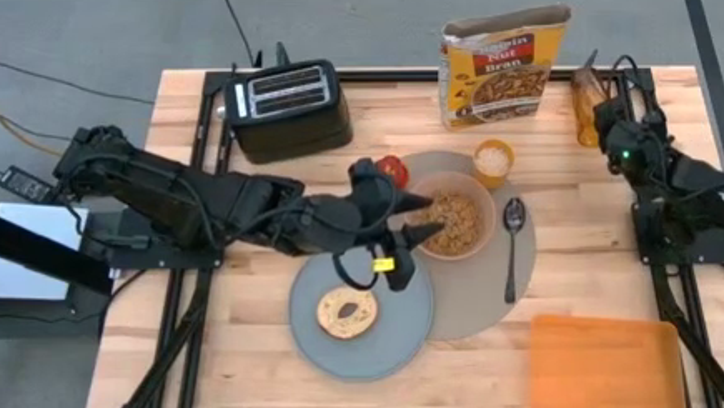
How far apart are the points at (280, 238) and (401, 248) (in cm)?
14.4
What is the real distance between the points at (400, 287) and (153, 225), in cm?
48.8
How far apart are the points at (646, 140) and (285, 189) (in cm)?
56.6
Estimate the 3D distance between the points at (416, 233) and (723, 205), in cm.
54.4
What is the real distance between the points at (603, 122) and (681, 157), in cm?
14.3
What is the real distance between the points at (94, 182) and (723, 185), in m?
0.882
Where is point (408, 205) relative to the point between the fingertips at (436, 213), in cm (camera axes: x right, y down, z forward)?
-3.9, -1.1, 0.1
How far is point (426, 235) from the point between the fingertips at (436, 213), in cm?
4.2
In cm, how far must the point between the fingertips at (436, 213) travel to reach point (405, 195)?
5.1
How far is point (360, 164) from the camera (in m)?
0.647
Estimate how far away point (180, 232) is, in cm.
88.1
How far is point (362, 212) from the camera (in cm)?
62.7
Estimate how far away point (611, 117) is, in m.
0.947
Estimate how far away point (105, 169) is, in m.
0.614
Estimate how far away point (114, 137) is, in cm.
63.0
